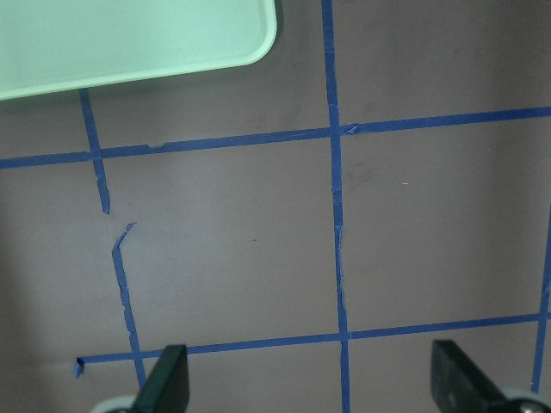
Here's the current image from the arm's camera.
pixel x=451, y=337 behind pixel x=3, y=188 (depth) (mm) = 67
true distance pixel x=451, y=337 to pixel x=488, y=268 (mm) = 96
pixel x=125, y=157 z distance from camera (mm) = 409
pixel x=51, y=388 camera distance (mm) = 480
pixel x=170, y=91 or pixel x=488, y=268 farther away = pixel x=488, y=268
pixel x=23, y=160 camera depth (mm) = 406
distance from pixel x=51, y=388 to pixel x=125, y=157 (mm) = 303
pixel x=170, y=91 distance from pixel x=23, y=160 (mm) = 168
